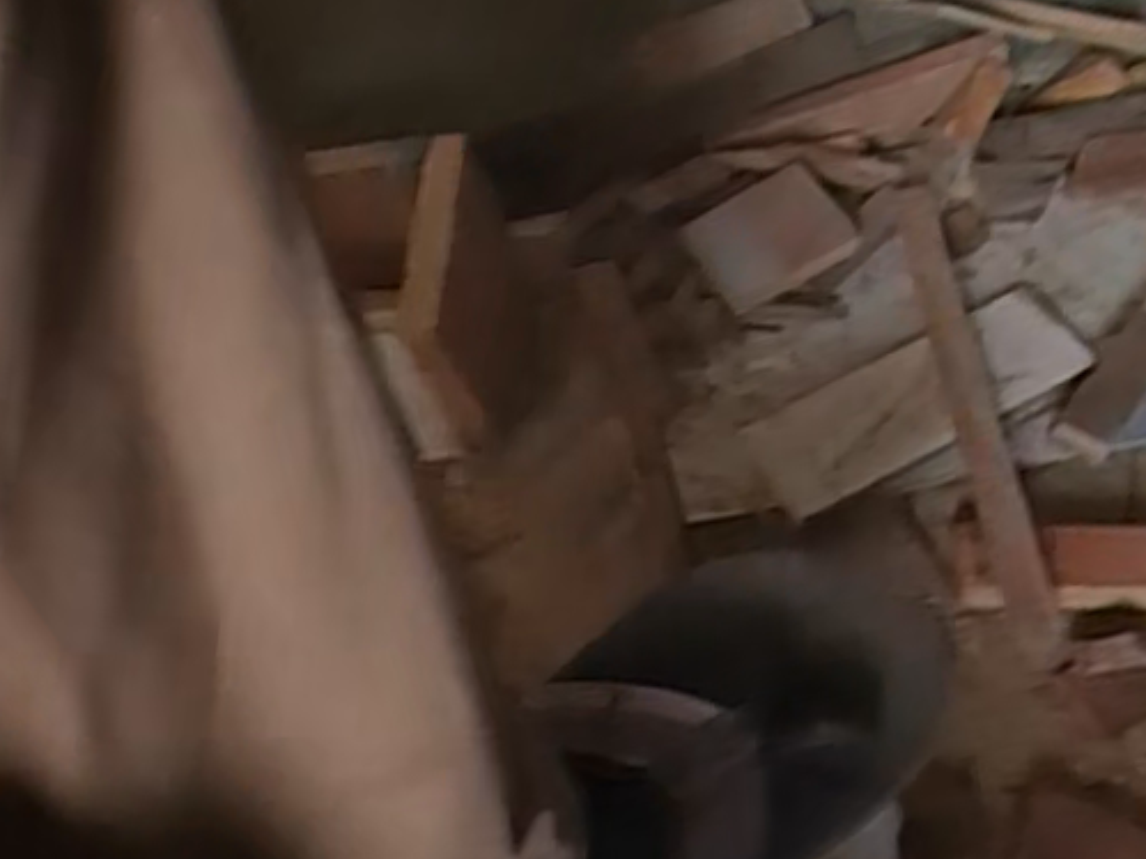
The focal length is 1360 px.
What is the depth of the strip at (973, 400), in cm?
68.6
